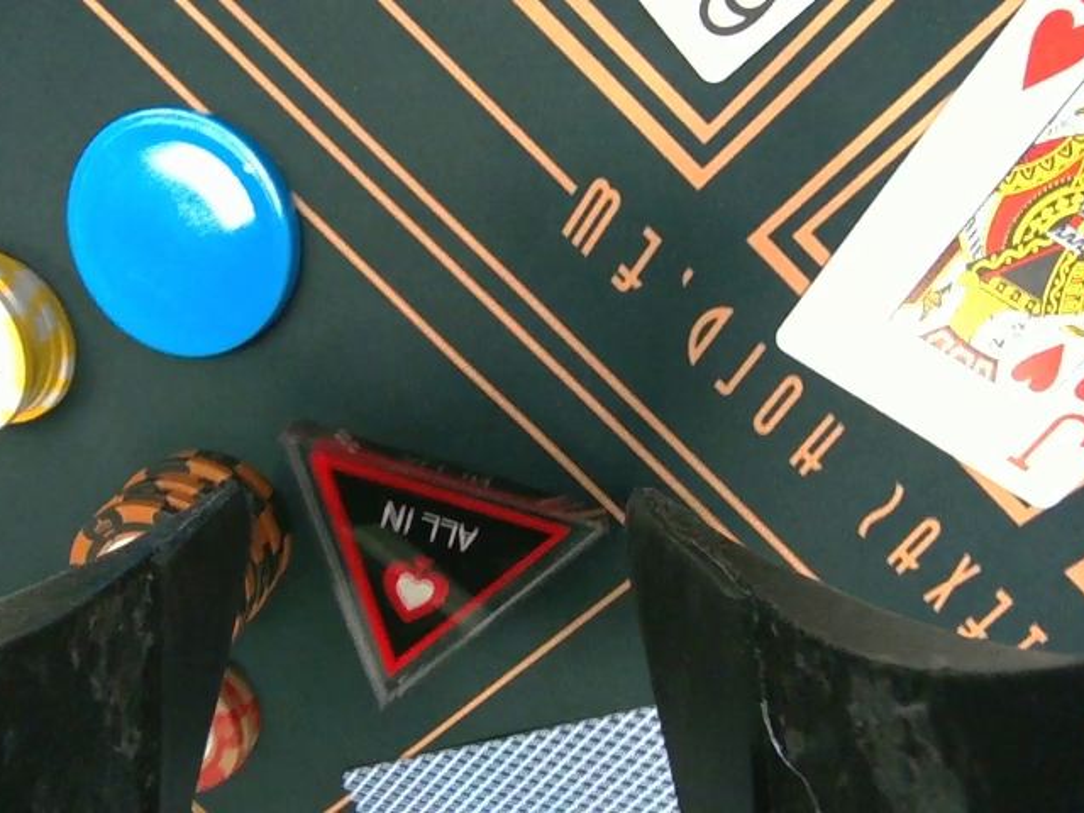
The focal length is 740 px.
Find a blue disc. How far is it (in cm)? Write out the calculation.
Pixel: (180, 202)
Endpoints: (182, 110), (182, 354)
Size in the image = 354 − 110 = 244 px
Physical size ≈ 4.9 cm
Depth = focal length × physical size / size in the image = 740 × 4.9 / 244 = 14.9 cm
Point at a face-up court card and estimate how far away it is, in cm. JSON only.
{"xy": [988, 312], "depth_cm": 13.1}
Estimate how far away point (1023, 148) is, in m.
0.123
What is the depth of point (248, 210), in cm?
14.6
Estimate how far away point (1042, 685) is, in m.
0.043
